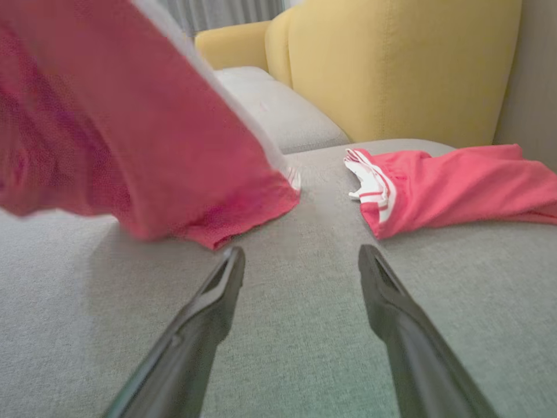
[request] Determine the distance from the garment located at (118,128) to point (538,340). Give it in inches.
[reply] 12.3in.
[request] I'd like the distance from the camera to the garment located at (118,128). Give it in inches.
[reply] 8.5in.
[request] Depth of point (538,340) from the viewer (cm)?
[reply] 15.6cm.
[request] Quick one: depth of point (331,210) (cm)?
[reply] 29.7cm.
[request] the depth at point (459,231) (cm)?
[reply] 24.7cm.
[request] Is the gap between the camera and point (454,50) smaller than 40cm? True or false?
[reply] False.
